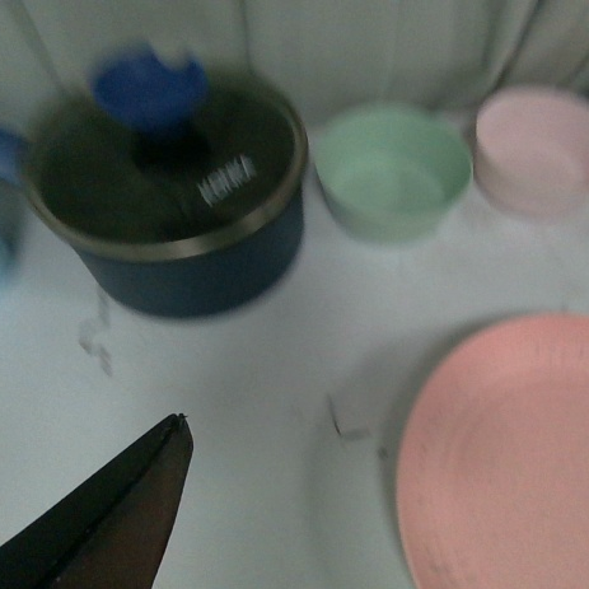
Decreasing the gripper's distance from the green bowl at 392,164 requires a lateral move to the right.
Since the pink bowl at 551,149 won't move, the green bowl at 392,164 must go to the right in the image to meet it.
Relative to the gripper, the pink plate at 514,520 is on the right.
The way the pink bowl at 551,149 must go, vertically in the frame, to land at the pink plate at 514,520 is down.
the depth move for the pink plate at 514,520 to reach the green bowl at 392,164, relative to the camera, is farther
